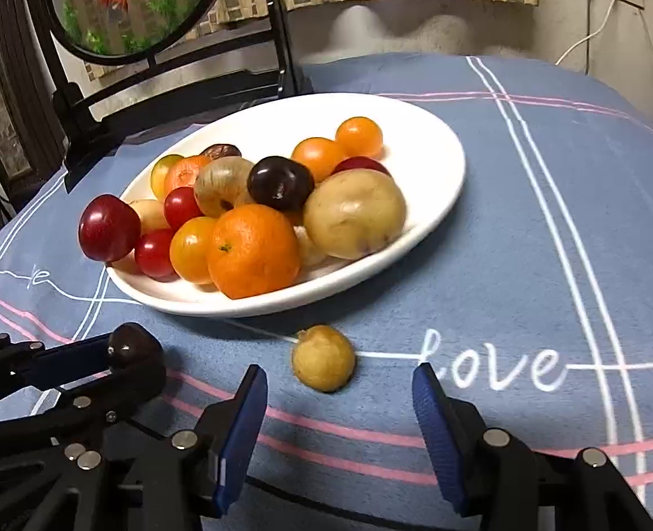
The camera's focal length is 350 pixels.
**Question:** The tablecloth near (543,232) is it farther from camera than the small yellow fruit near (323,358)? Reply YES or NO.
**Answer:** YES

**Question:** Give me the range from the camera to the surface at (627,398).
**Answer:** approximately 9.7 cm

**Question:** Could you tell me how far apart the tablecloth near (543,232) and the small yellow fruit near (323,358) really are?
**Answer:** approximately 14.2 cm

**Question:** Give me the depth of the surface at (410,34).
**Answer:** approximately 79.1 cm

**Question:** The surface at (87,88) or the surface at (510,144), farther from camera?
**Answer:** the surface at (87,88)

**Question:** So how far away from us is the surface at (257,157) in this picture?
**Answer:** approximately 29.0 cm

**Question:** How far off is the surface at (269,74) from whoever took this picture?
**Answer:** approximately 35.0 cm

